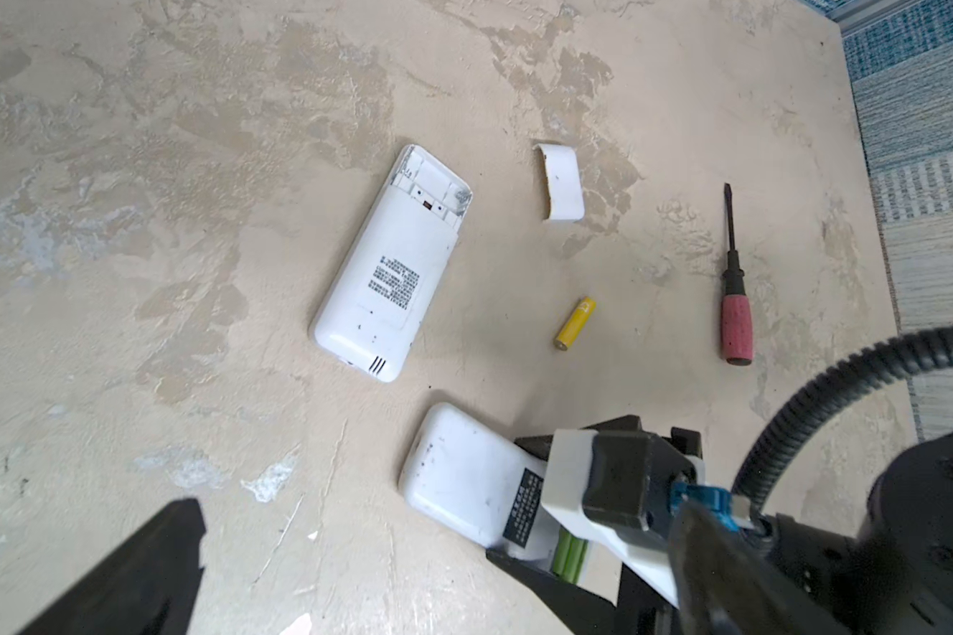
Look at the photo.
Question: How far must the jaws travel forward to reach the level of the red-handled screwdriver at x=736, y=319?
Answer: In the gripper's forward direction, the gap from the tips to the red-handled screwdriver at x=736, y=319 measures 0.280 m.

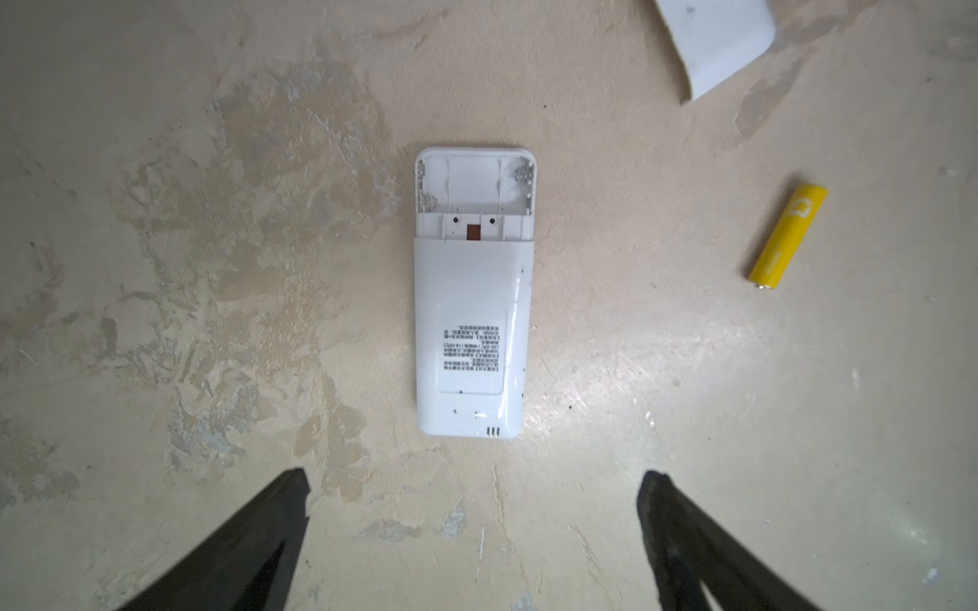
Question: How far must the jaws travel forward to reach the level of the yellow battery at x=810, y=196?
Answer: In the gripper's forward direction, the gap from the tips to the yellow battery at x=810, y=196 measures 0.081 m.

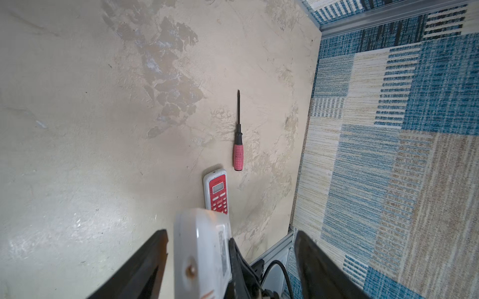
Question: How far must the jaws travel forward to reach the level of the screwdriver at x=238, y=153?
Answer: In the gripper's forward direction, the gap from the tips to the screwdriver at x=238, y=153 measures 0.260 m.

